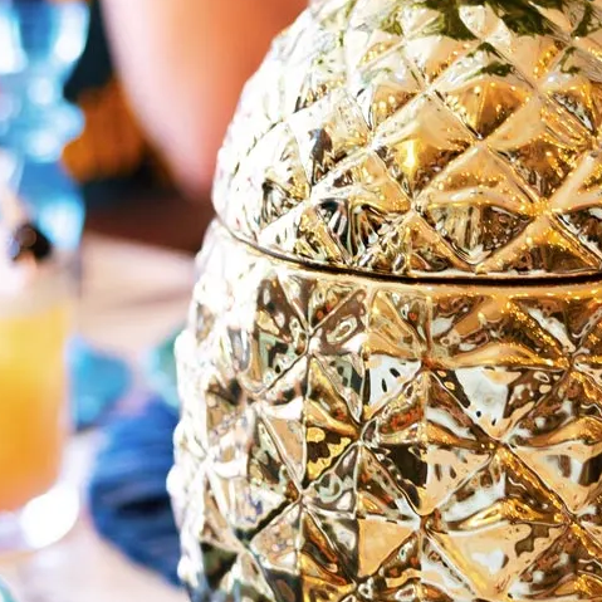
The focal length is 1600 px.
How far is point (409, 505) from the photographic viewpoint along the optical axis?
17.3 inches

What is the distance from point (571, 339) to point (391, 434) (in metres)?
0.05

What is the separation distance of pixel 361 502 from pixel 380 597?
1.1 inches

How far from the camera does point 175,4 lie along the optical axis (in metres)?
1.94

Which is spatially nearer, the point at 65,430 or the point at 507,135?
the point at 507,135

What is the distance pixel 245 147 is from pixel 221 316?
0.05 meters

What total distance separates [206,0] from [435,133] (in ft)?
5.11

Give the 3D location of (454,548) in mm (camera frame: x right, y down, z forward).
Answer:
(42, 67, 439)

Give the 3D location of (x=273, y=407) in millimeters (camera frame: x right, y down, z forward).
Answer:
(-8, 31, 459)

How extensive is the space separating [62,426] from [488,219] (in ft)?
1.32

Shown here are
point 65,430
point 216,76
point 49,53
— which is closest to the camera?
point 65,430

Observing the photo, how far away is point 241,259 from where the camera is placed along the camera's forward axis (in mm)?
470

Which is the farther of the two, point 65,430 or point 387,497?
point 65,430

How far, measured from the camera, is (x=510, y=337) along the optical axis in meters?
0.43

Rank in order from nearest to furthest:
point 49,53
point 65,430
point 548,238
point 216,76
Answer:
point 548,238 < point 65,430 < point 49,53 < point 216,76

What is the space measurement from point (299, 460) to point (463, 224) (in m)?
0.08

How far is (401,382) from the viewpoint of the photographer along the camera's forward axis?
435mm

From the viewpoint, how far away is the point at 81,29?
1.01m

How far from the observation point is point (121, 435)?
2.67 feet

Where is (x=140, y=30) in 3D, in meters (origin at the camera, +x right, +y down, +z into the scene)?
(-0.20, -0.33, 1.95)

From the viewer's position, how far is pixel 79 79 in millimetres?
2167

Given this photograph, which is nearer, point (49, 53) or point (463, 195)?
point (463, 195)

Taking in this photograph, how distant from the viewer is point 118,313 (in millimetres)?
1069
